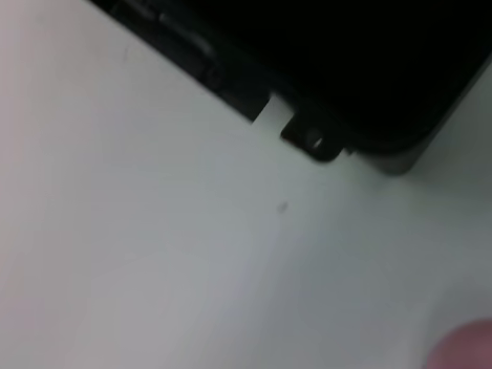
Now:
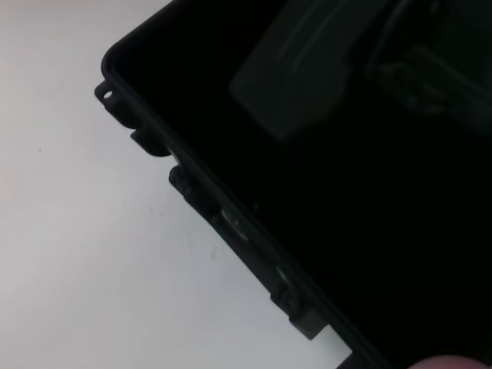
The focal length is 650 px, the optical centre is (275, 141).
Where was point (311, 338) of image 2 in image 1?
[252, 119]
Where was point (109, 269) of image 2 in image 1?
[3, 90]
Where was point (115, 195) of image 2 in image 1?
out of view
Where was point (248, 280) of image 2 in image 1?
[168, 72]
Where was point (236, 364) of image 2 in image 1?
[172, 164]
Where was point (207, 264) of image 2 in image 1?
[117, 64]
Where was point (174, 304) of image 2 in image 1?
[89, 114]
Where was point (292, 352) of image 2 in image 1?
[232, 140]
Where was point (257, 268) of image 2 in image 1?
[175, 54]
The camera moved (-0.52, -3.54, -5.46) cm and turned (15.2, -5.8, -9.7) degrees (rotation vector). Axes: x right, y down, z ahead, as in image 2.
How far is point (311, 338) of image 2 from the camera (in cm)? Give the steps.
In image 1: (252, 119)
Lens distortion: small
Without the rotation = (252, 119) rotated by (-15.2, 5.8, 9.7) degrees = (307, 296)
Disparity in y = 296 - 338 = -42 px
Pixels from centre = 296 - 141 = 155 px
Depth = (focal length * move down - pixels from centre * move ahead) / disparity = (650 * (-3.54) - 155 * (-5.46)) / (-42) = (-2301 - (-846.3)) / (-42) = -1454.7 / (-42) = 34.6 cm
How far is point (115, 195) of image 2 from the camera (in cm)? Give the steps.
In image 1: out of view, so can't triangulate
Depth ≈ 44.5 cm
